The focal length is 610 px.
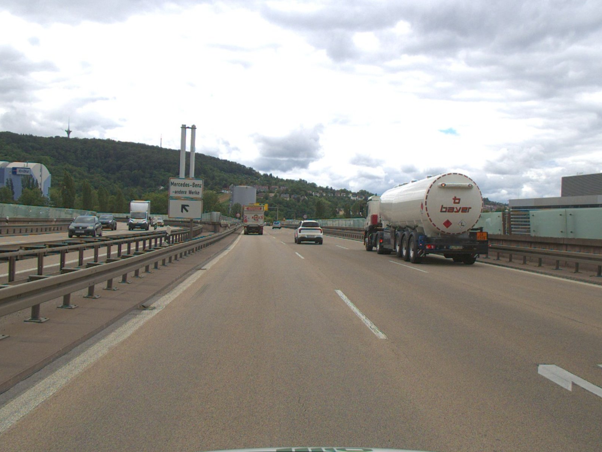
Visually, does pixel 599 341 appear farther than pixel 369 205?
No

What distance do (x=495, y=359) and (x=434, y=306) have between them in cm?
448

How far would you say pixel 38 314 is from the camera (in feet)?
27.7

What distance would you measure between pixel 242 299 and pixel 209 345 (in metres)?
4.50

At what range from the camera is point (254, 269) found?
1946 cm

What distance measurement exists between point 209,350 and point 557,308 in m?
7.39

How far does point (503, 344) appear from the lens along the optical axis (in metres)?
8.02

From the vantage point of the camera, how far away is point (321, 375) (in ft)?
20.7

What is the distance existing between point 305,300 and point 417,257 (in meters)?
12.2

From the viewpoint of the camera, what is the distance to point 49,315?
887cm

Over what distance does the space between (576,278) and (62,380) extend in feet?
52.6

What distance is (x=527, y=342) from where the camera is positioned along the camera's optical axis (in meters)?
8.15

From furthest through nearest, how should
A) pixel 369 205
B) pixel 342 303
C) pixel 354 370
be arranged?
pixel 369 205
pixel 342 303
pixel 354 370

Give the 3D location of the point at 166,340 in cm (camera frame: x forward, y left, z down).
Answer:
(787, 174, 142)

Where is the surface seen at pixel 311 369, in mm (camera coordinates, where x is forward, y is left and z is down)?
(6562, -114, 1474)

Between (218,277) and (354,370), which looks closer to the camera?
(354,370)

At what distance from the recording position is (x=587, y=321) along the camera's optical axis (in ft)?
33.1

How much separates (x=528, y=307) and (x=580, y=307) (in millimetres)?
1043

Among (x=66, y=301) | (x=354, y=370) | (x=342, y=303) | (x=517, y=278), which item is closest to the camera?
(x=354, y=370)

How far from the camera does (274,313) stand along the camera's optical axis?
10.5 m

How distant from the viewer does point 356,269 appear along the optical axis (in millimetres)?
20105

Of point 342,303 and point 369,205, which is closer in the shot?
point 342,303

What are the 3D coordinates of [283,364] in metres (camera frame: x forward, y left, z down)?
(6.76, 0.19, 1.46)
